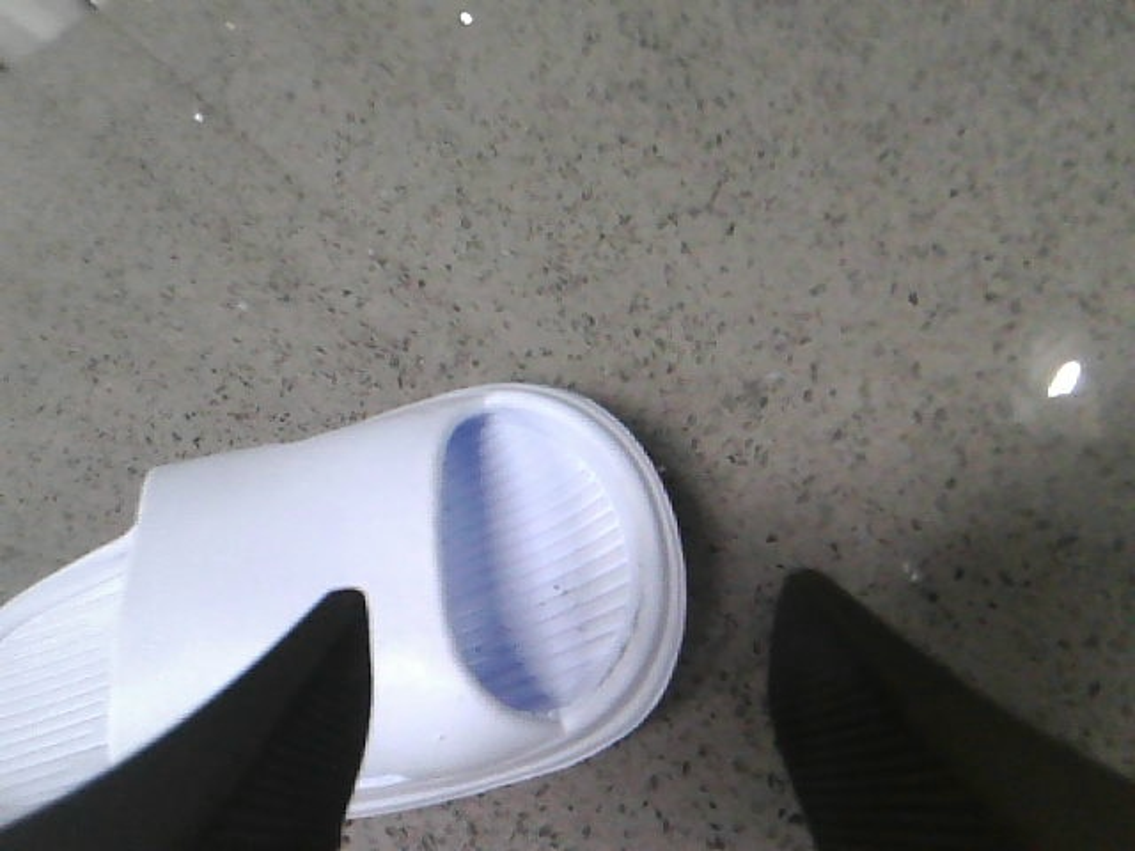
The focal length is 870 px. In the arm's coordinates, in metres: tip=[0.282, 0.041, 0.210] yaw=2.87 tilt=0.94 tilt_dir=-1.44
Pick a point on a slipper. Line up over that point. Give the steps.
Slipper: at (499, 518)
Spot straight below the gripper: (774, 716)
Offset right in the picture ≈ -0.057 m
Offset up in the picture ≈ 0.049 m
Picture right, in the arm's axes = (cos(yaw), sin(yaw)) = (cos(2.87), sin(2.87)) = (-0.963, 0.268)
Picture up, in the arm's axes = (-sin(yaw), cos(yaw)) = (-0.268, -0.963)
Move = offset right × picture right + offset up × picture up = -0.057 × (-0.963, 0.268) + 0.049 × (-0.268, -0.963) = (0.042, -0.062) m
Goal = tip + move = (0.282, 0.041) + (0.042, -0.062) = (0.324, -0.021) m
Length of the move = √(0.042² + (-0.062)²) = 0.075 m
Lined up to begin with (within 0.02 m)? 0.075 ≥ 0.02, so no
